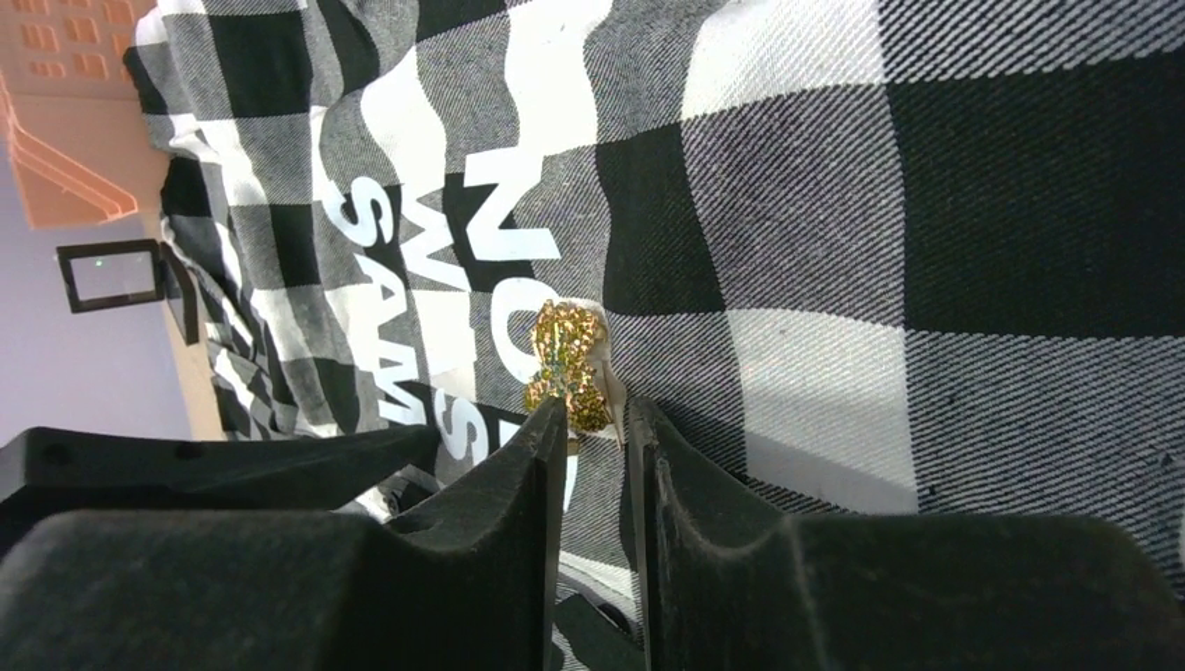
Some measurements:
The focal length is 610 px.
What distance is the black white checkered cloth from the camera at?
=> 9.6cm.
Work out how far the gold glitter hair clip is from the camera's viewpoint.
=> It's 15.6cm away.
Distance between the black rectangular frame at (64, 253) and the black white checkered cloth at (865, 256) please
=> Estimated: 63.8cm.
